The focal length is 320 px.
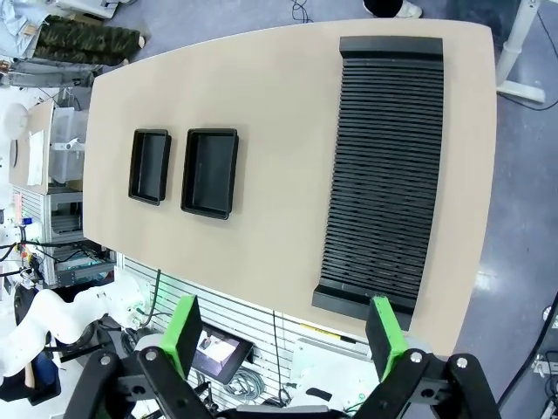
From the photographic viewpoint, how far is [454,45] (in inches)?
16.44

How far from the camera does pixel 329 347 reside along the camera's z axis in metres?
0.73

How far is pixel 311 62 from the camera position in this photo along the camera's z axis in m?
0.55

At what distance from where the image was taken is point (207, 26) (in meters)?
1.70

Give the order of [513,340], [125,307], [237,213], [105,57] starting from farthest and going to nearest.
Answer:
[105,57] → [513,340] → [125,307] → [237,213]

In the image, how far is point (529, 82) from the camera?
948 millimetres

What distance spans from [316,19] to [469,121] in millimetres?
1308

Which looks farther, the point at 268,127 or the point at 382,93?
the point at 268,127

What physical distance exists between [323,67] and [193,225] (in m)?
0.46

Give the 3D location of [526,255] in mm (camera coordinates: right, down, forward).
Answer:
(1084, 160, 1050)

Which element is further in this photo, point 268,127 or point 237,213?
point 237,213

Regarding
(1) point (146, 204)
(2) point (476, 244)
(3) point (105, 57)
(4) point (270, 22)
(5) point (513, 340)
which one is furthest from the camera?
(3) point (105, 57)

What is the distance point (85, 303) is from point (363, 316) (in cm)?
87.3

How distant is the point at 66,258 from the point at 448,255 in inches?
91.53

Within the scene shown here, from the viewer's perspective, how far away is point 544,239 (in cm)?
100.1

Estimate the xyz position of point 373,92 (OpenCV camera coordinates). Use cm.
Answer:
(16.1, -21.3, 48.0)

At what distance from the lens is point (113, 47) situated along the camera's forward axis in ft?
6.21

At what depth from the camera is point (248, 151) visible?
636 mm

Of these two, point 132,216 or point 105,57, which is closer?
point 132,216

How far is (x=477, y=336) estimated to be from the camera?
1.18 m

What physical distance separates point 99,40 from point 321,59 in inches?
83.05

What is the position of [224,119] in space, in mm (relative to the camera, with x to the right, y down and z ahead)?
(-119, -219, 657)

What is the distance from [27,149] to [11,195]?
78.6 centimetres
